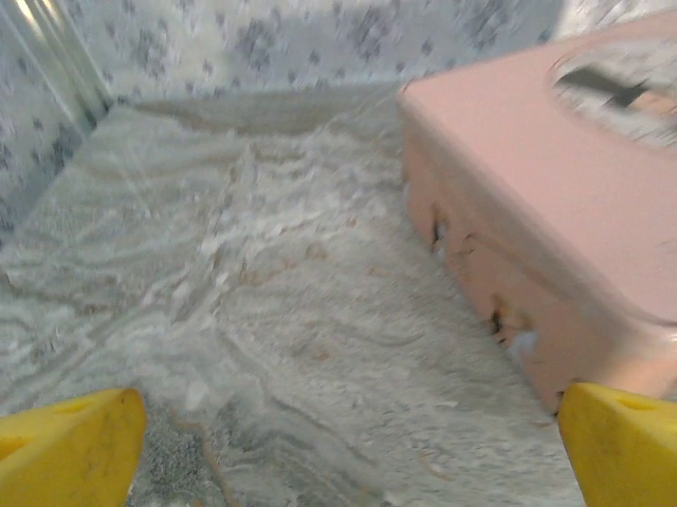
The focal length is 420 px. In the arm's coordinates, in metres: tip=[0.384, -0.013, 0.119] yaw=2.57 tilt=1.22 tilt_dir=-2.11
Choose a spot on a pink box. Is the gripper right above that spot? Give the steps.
Pink box: at (542, 148)
Going straight down, the gripper lands: below the image
Offset right in the image ≈ 0.082 m
Offset up in the image ≈ 0.118 m
Image right, in the arm's axes = (cos(yaw), sin(yaw)) = (cos(2.57), sin(2.57)) = (-0.841, 0.541)
Image up, in the arm's axes = (-sin(yaw), cos(yaw)) = (-0.541, -0.841)
Move = offset right × image right + offset up × image up = 0.082 × (-0.841, 0.541) + 0.118 × (-0.541, -0.841) = (-0.133, -0.055) m
Target = tip + move = (0.384, -0.013) + (-0.133, -0.055) = (0.251, -0.068) m
Length of the move = √((-0.133)² + (-0.055)²) = 0.144 m
Lined up (within 0.02 m)? 0.144 ≥ 0.02, so no
